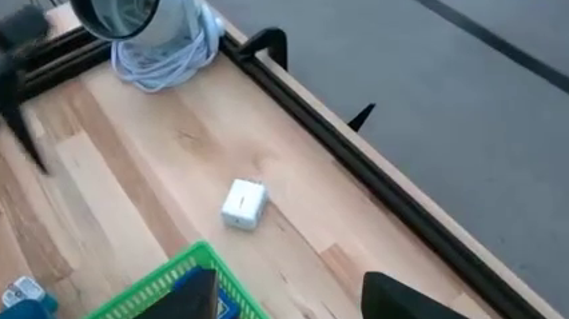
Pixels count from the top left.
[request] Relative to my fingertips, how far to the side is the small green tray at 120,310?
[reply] From here, 13.1 centimeters left.
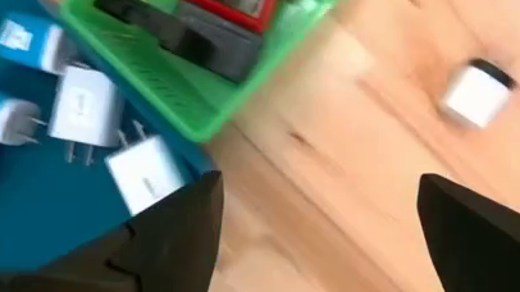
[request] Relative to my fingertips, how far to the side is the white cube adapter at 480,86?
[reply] From here, 10.5 centimeters right.
